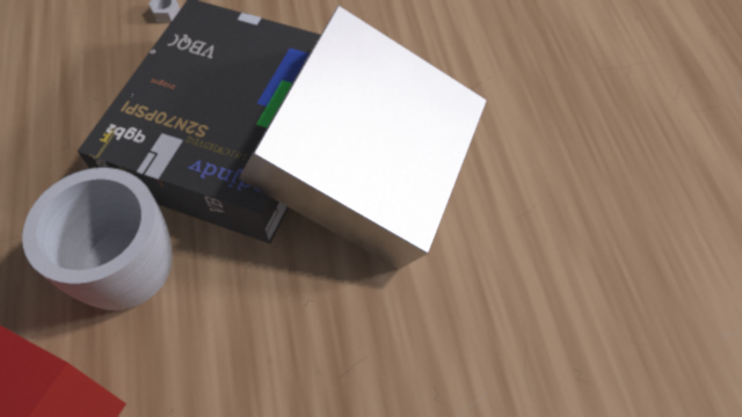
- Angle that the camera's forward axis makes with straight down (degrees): 30
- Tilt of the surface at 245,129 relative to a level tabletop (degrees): 0
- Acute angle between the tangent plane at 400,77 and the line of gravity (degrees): 64
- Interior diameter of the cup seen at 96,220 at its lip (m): 0.037
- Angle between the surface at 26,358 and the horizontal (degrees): 0
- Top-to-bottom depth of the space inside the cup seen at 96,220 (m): 0.034
